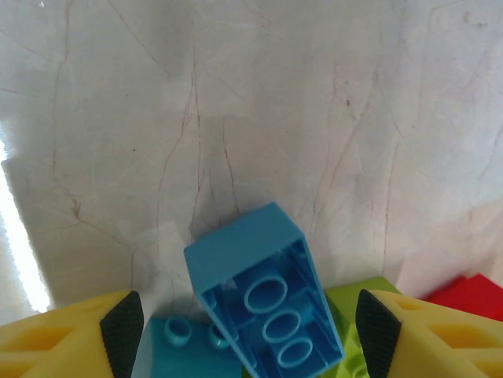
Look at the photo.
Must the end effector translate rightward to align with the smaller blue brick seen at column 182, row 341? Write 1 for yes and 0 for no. 0
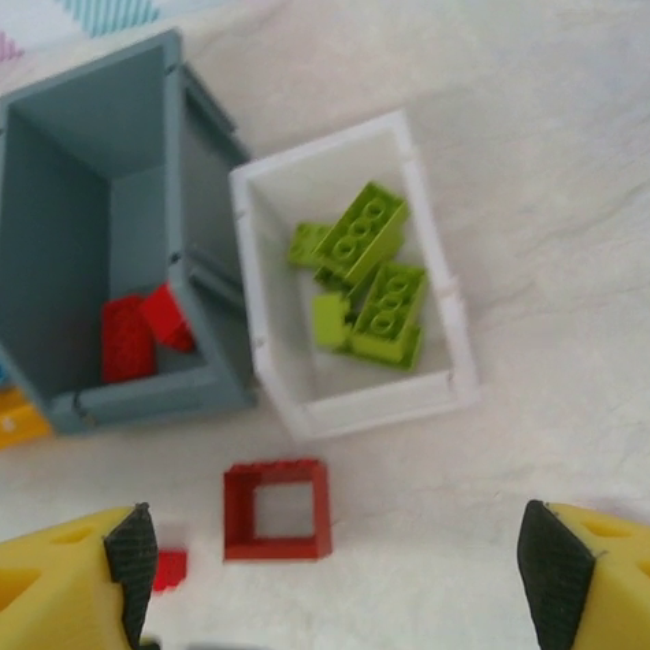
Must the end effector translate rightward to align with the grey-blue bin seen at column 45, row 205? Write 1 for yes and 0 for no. 0
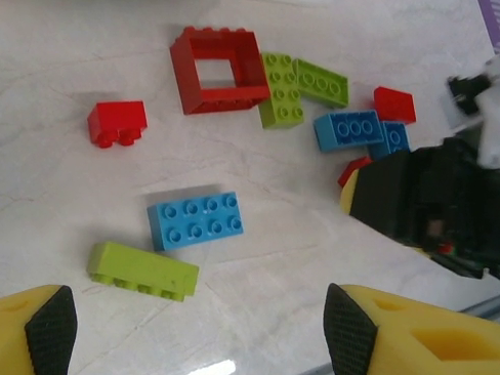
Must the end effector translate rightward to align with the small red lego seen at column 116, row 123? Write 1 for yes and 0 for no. 0
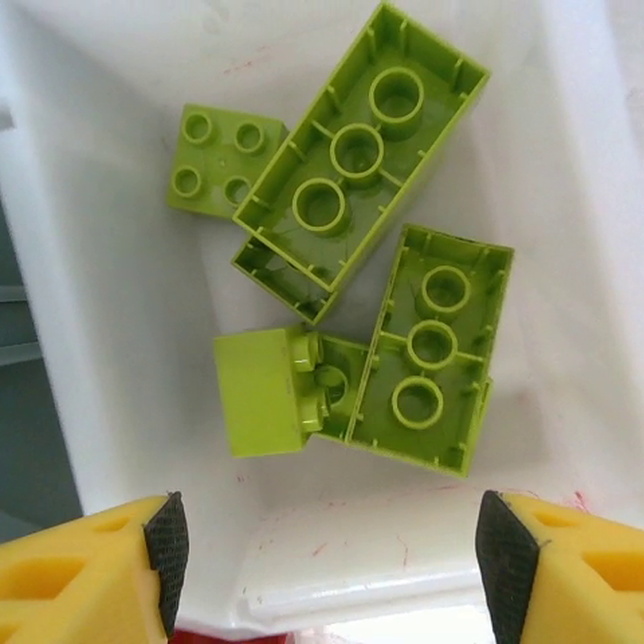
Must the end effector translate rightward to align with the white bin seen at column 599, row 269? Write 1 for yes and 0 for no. 1
